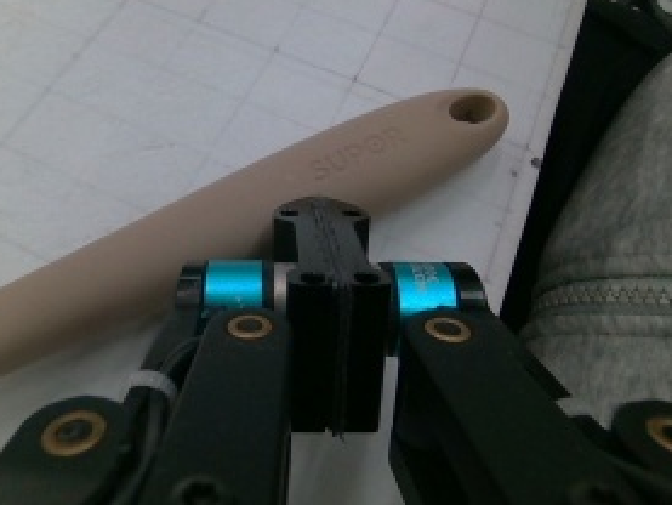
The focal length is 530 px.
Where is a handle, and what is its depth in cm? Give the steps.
Position in the image: (236, 212)
Edge pixels: (103, 238), (137, 316)
Size in the image = sqrt((137 - 103)^2 + (316 - 238)^2) = 85 px
True size: about 1.5 cm
Distance from the camera = focal length * true size / size in the image = 530 * 1.5 / 85 = 9.4 cm
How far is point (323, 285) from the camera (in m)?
0.07
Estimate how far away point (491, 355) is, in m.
0.06
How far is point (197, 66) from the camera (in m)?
0.14
